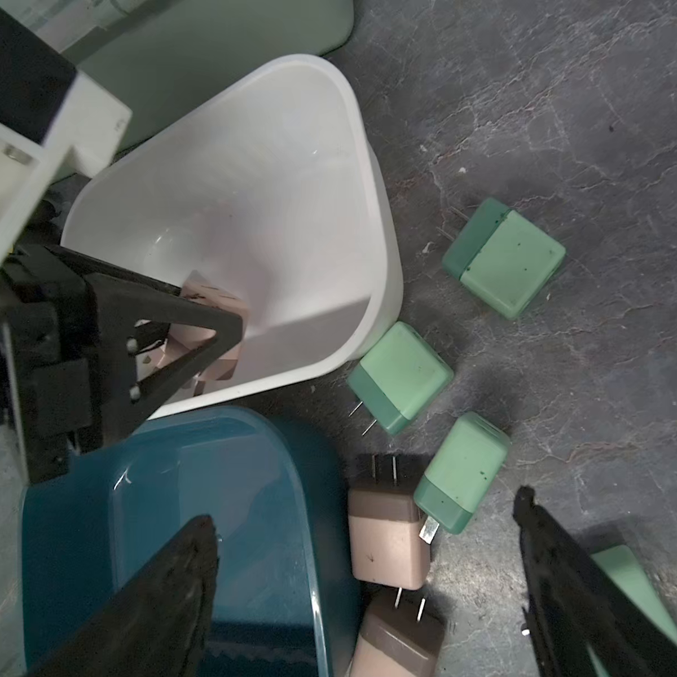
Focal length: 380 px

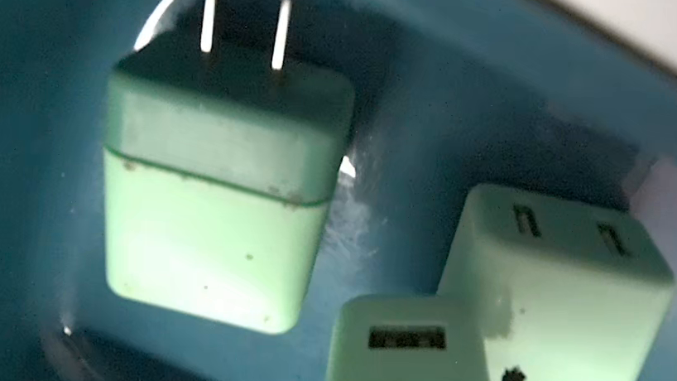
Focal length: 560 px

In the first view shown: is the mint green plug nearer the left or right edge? right
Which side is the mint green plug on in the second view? left
